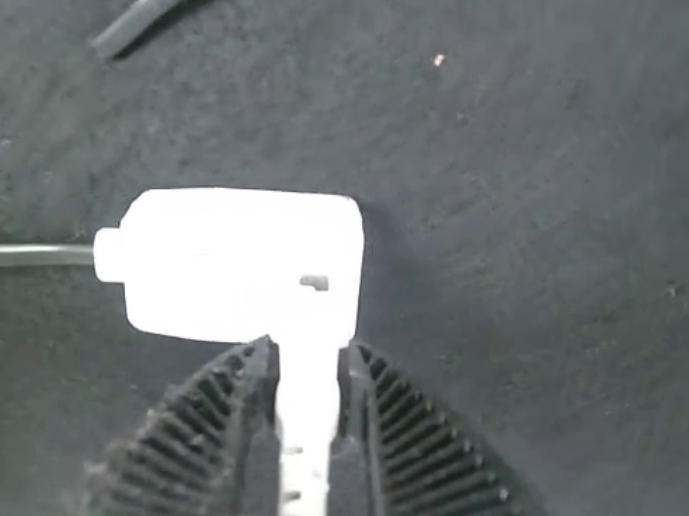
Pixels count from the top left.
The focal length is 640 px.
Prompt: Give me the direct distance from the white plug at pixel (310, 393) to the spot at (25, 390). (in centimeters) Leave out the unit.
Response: 6.9

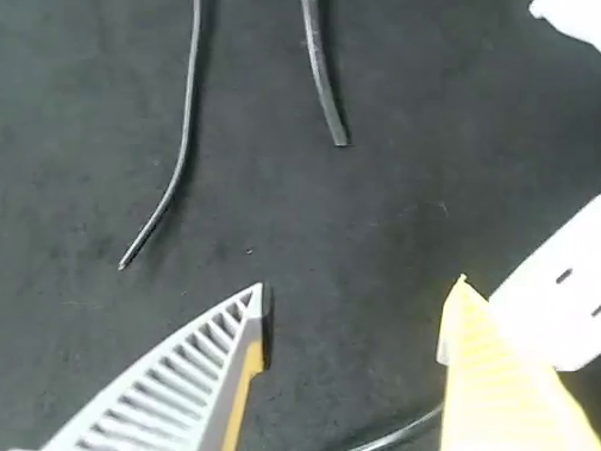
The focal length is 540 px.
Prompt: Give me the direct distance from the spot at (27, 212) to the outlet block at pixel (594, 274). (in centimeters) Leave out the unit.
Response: 20.5

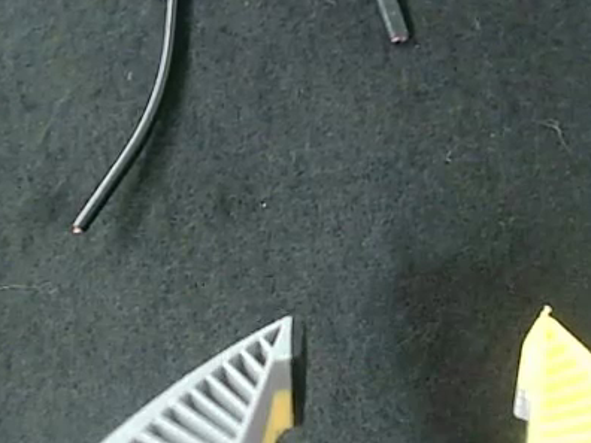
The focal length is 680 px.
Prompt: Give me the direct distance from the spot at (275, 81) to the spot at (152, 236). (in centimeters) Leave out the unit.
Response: 5.0

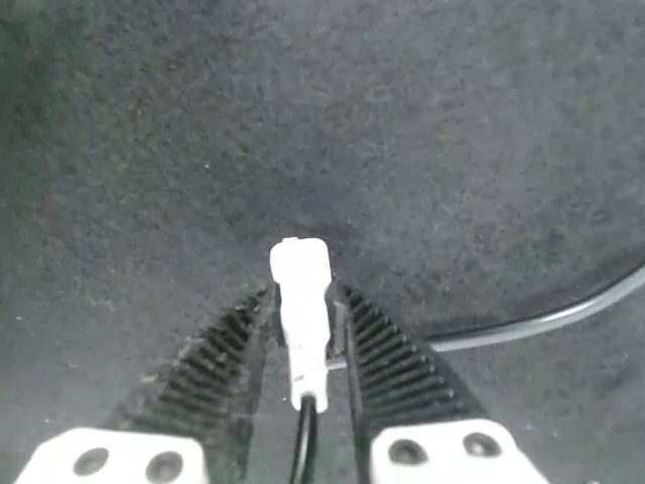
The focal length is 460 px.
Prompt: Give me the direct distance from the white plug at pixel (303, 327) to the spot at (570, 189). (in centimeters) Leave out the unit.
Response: 7.5

